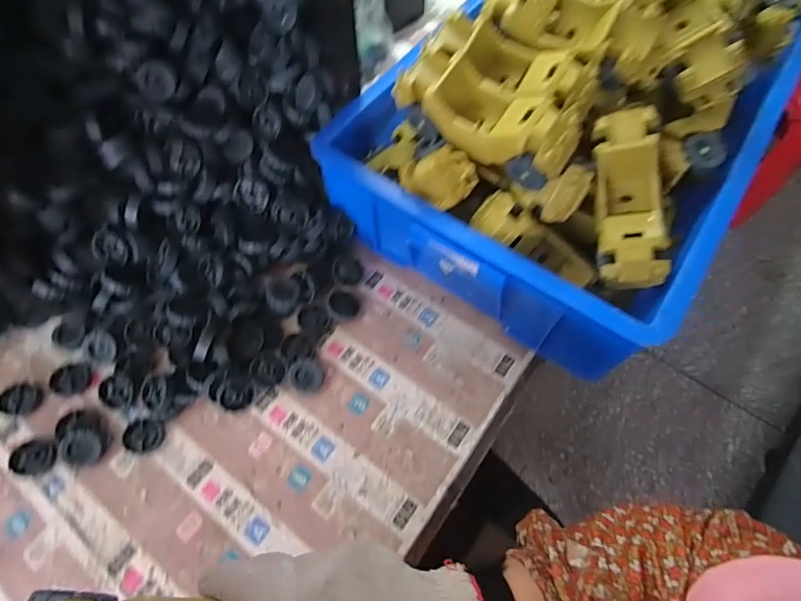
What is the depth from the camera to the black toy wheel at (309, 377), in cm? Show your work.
Opposite edges: (287, 374), (326, 374)
Real size parallel to the image plane ≈ 4.3 cm
Apparent size = 326 - 287 = 39 px
Focal length ≈ 450 px
Distance from the camera = focal length * real size / apparent size = 450 * 4.3 / 39 = 49.6 cm
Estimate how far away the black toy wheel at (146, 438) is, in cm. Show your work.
Opposite edges: (122, 436), (166, 436)
Real size parallel to the image plane ≈ 4.5 cm
Apparent size = 166 - 122 = 44 px
Distance from the camera = focal length * real size / apparent size = 450 * 4.5 / 44 = 46.0 cm
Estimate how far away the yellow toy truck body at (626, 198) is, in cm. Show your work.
Opposite edges: (625, 108), (635, 288)
Real size parallel to the image plane ≈ 16.6 cm
Apparent size = sqrt((635 - 625)^2 + (288 - 108)^2) = 180 px
Distance from the camera = focal length * real size / apparent size = 450 * 16.6 / 180 = 41.5 cm
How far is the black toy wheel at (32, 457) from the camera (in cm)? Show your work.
Opposite edges: (9, 457), (57, 457)
Real size parallel to the image plane ≈ 4.8 cm
Apparent size = 57 - 9 = 48 px
Distance from the camera = focal length * real size / apparent size = 450 * 4.8 / 48 = 45.0 cm
